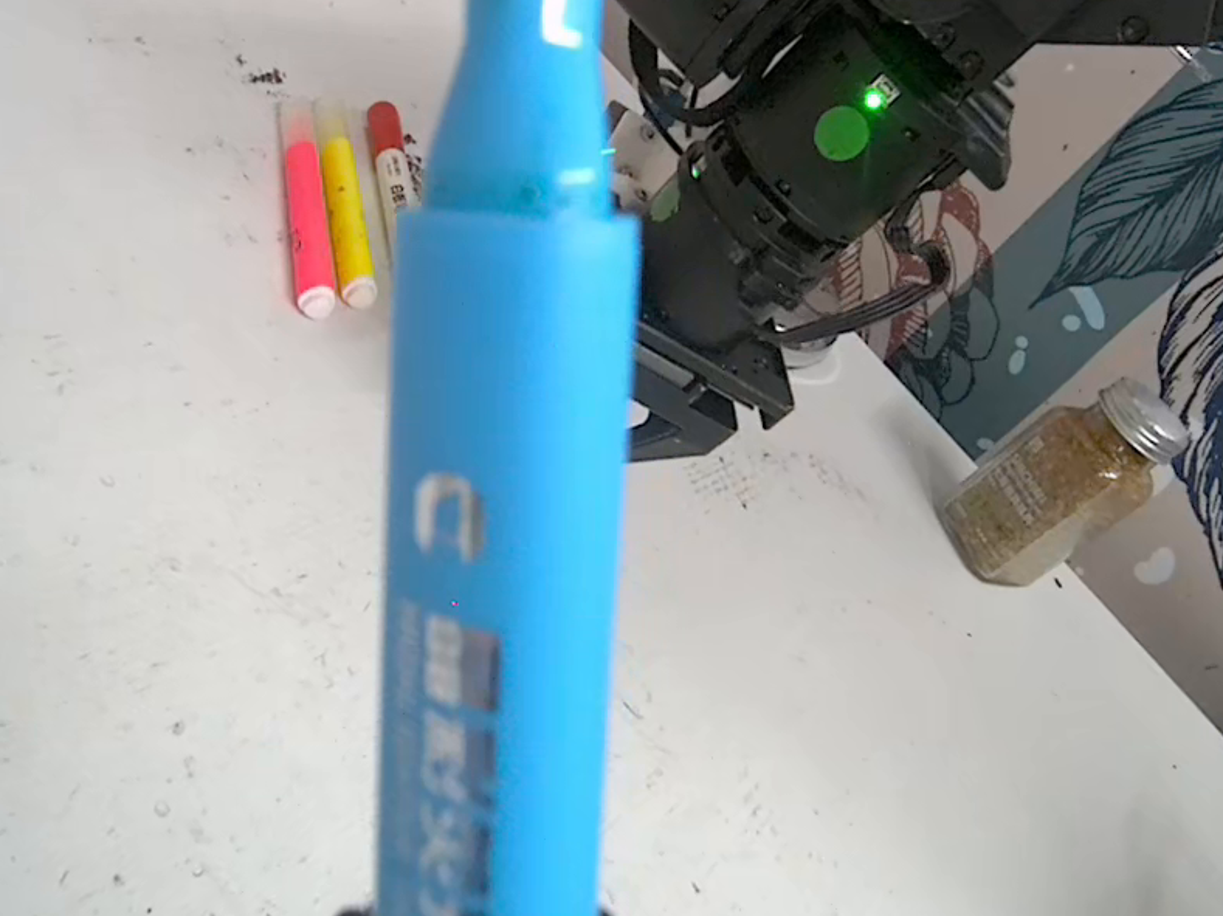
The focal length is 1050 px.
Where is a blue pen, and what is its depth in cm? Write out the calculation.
Position in the image: (538, 461)
Edge pixels: (389, 502), (621, 516)
Apparent size = sqrt((621 - 389)^2 + (516 - 502)^2) = 232 px
True size: about 1.3 cm
Distance = focal length * true size / apparent size = 1050 * 1.3 / 232 = 5.9 cm
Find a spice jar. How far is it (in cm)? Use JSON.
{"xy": [1065, 479], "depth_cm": 53.0}
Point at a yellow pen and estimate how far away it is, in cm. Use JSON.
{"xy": [332, 112], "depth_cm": 53.4}
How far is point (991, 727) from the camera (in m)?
0.485
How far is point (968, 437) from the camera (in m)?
0.723
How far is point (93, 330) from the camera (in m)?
0.369
